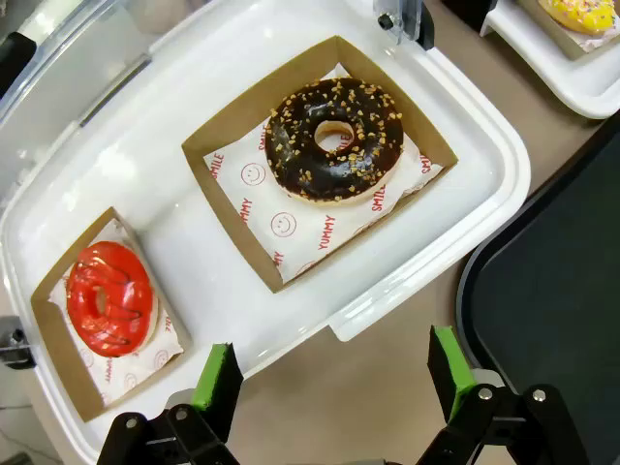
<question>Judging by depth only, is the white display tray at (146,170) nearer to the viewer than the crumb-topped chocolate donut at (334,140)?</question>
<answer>No</answer>
